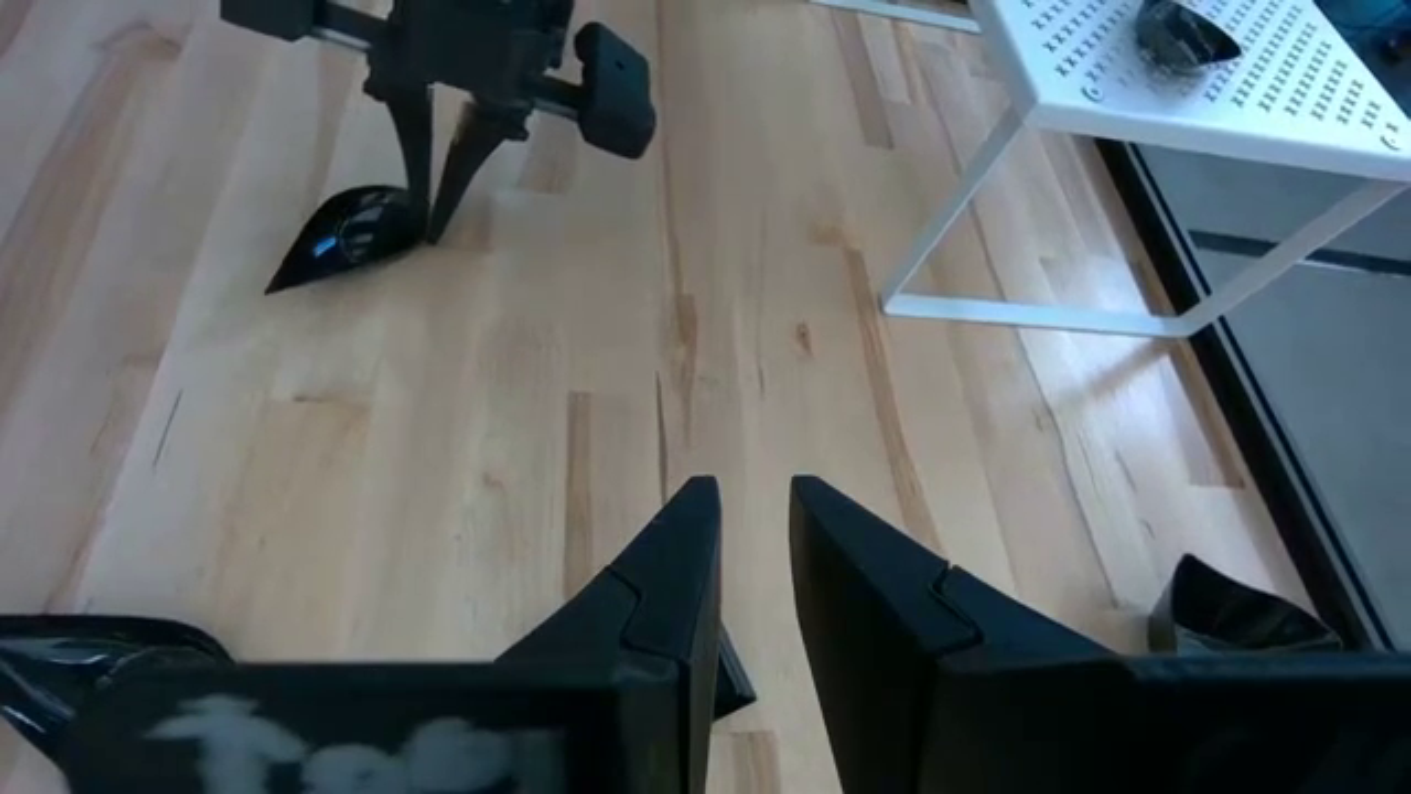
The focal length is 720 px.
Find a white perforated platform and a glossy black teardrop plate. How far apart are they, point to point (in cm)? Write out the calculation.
White perforated platform: at (1290, 106), depth ≈ 33.8 cm
Glossy black teardrop plate: at (364, 228), depth ≈ 33.8 cm
Difference in the image plane ≈ 44.4 cm
Depth difference = 33.8 - 33.8 = 0.0 cm
Straight-line distance = sqrt(difference in the image plane^2 + depth difference^2) = sqrt(44.4^2 + 0.0^2) = 44.4 cm
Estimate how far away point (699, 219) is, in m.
0.426
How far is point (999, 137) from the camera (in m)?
0.317
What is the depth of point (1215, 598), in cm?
34.1
